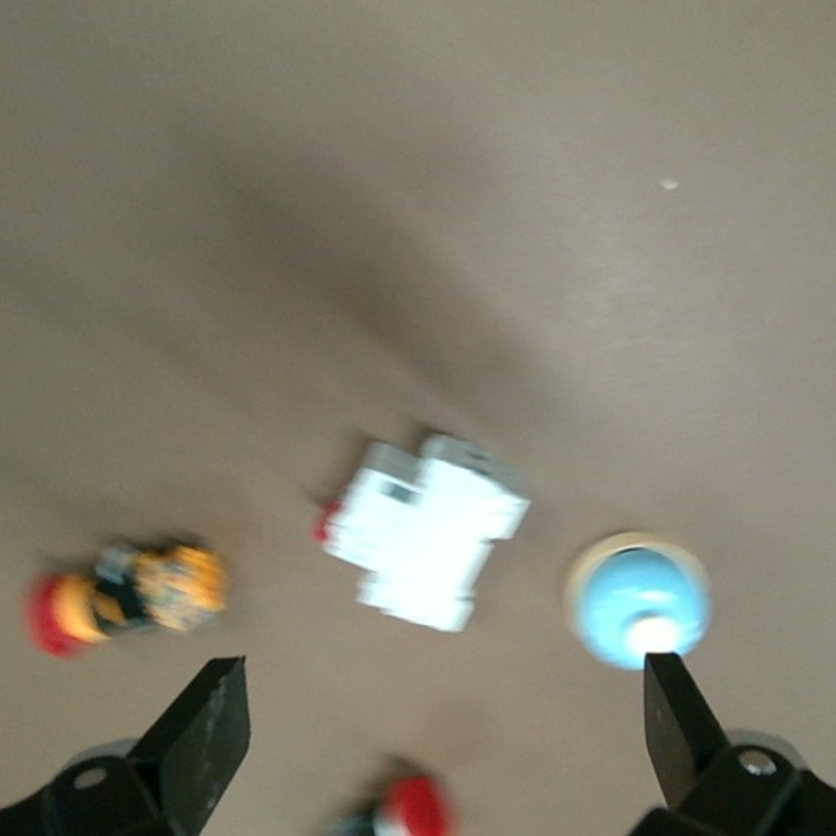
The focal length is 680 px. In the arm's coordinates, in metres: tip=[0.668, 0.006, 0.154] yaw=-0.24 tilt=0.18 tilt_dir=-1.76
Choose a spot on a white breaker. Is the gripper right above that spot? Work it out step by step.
White breaker: pixel (425, 532)
Spot straight below the gripper: (457, 478)
Error right in the image ≈ -0.014 m
Error up in the image ≈ -0.024 m
Image right, in the arm's axes = (cos(yaw), sin(yaw)) = (cos(-0.24), sin(-0.24)) = (0.971, -0.238)
Image up, in the arm's axes = (-sin(yaw), cos(yaw)) = (0.238, 0.971)
Move = error right × image right + error up × image up = -0.014 × (0.971, -0.238) + (-0.024) × (0.238, 0.971) = (-0.019, -0.020) m
New position = tip + move = (0.668, 0.006) + (-0.019, -0.020) = (0.649, -0.014) m
Distance to move = √((-0.019)² + (-0.020)²) = 0.028 m
Lined up (within 0.02 m)? 0.028 ≥ 0.02, so no
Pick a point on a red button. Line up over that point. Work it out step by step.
Red button: pixel (408, 807)
Spot straight below the gripper: (457, 478)
Error right in the image ≈ -0.030 m
Error up in the image ≈ -0.183 m
Image right, in the arm's axes = (cos(yaw), sin(yaw)) = (cos(-0.24), sin(-0.24)) = (0.971, -0.238)
Image up, in the arm's axes = (-sin(yaw), cos(yaw)) = (0.238, 0.971)
Move = error right × image right + error up × image up = -0.030 × (0.971, -0.238) + (-0.183) × (0.238, 0.971) = (-0.073, -0.171) m
New position = tip + move = (0.668, 0.006) + (-0.073, -0.171) = (0.595, -0.165) m
Distance to move = √((-0.073)² + (-0.171)²) = 0.186 m
Lined up before the move (within 0.02 m)? 0.186 ≥ 0.02, so no
